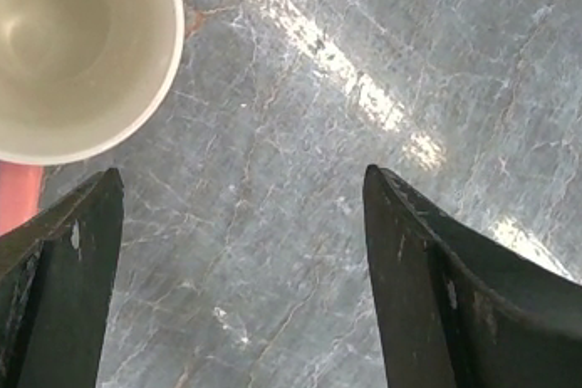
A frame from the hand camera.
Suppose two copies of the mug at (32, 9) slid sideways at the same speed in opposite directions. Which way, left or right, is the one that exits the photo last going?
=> Right
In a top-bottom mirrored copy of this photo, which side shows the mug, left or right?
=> Left
